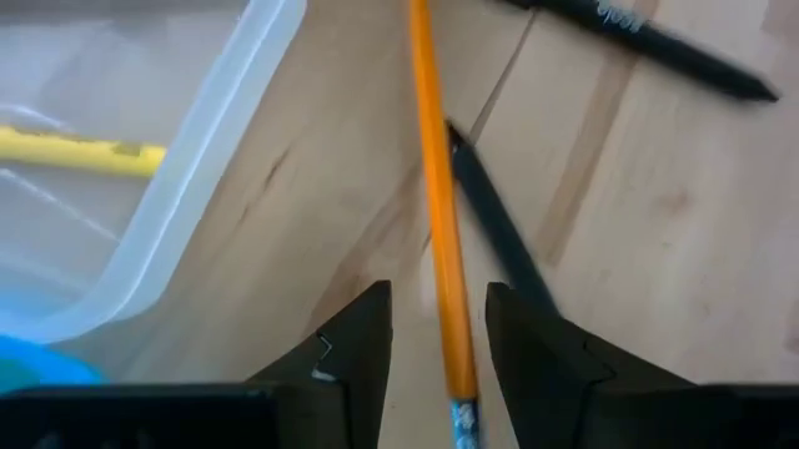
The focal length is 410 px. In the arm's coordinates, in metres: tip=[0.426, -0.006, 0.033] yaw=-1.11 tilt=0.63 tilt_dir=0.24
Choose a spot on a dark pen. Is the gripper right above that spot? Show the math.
Dark pen: at (499, 237)
Going straight down, the gripper lands at: (414, 308)
Gap right in the image ≈ 0.028 m
Gap up in the image ≈ 0.024 m
Image right, in the arm's axes = (cos(yaw), sin(yaw)) = (cos(-1.11), sin(-1.11)) = (0.445, -0.896)
Image up, in the arm's axes = (-sin(yaw), cos(yaw)) = (0.896, 0.445)
Move = gap right × image right + gap up × image up = 0.028 × (0.445, -0.896) + 0.024 × (0.896, 0.445) = (0.034, -0.014) m
New position = tip + move = (0.426, -0.006) + (0.034, -0.014) = (0.460, -0.020) m
Length of the move = √(0.034² + (-0.014)²) = 0.037 m
Lined up (within 0.02 m)? 0.037 ≥ 0.02, so no
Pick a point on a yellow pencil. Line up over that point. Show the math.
Yellow pencil: at (81, 150)
Going straight down, the gripper lands at: (414, 308)
Gap right in the image ≈ -0.107 m
Gap up in the image ≈ 0.046 m
Image right, in the arm's axes = (cos(yaw), sin(yaw)) = (cos(-1.11), sin(-1.11)) = (0.445, -0.896)
Image up, in the arm's axes = (-sin(yaw), cos(yaw)) = (0.896, 0.445)
Move = gap right × image right + gap up × image up = -0.107 × (0.445, -0.896) + 0.046 × (0.896, 0.445) = (-0.006, 0.116) m
New position = tip + move = (0.426, -0.006) + (-0.006, 0.116) = (0.420, 0.110) m
Length of the move = √((-0.006)² + 0.116²) = 0.116 m
Lined up already (within 0.02 m)? 0.116 ≥ 0.02, so no
